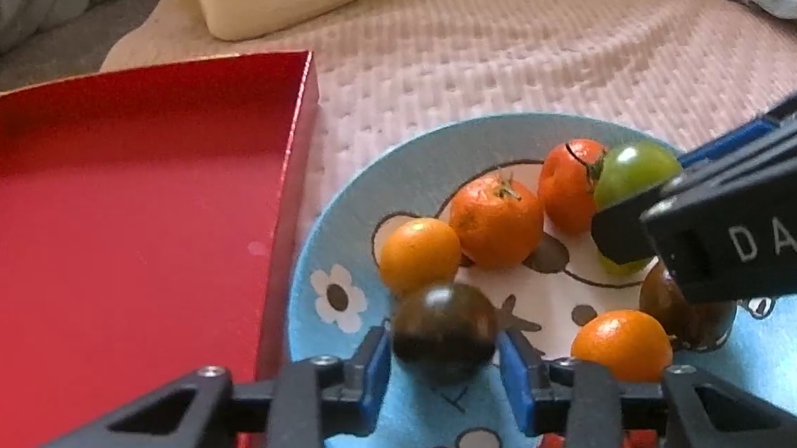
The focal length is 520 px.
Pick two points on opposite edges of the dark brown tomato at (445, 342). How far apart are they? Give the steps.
True span ≈ 3.2 cm
Edge pixels: (441, 284), (449, 381)
Apparent span = √((449 − 441)² + (381 − 284)²) = 97 px
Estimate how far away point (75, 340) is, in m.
0.179
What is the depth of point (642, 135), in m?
0.235
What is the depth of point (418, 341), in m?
0.157
